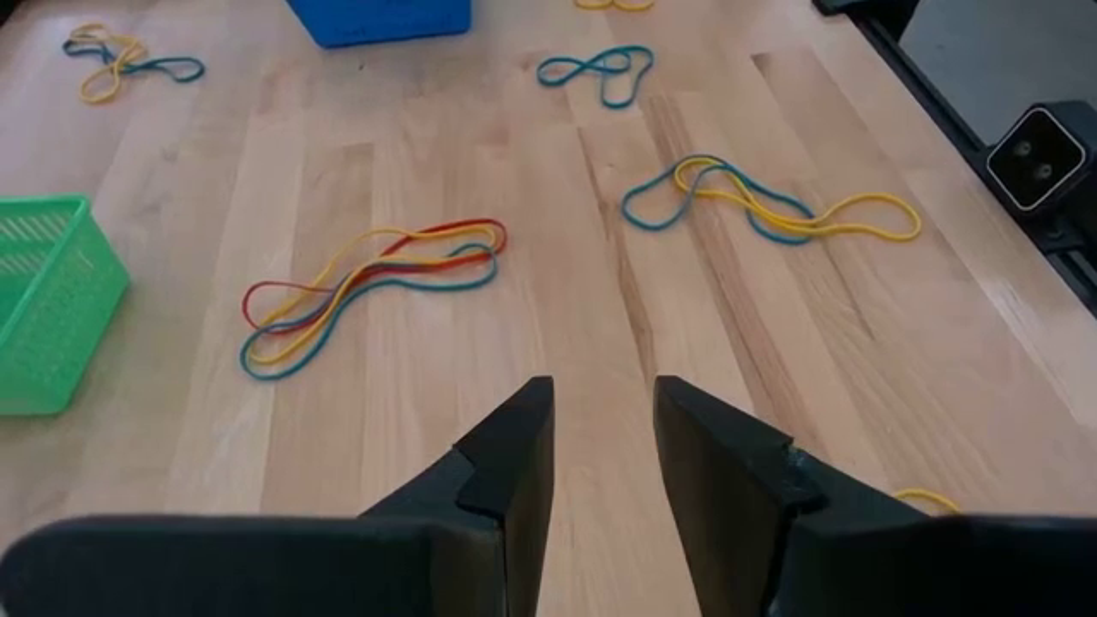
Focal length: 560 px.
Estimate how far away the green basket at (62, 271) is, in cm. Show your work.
Physical size: about 11.0 cm
Opposite edges: (64, 196), (64, 407)
Apparent size = 407 - 196 = 211 px
Depth = focal length * physical size / apparent size = 560 * 11.0 / 211 = 29.2 cm
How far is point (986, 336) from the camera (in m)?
0.28
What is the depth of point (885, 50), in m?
0.41
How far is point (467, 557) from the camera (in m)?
0.04
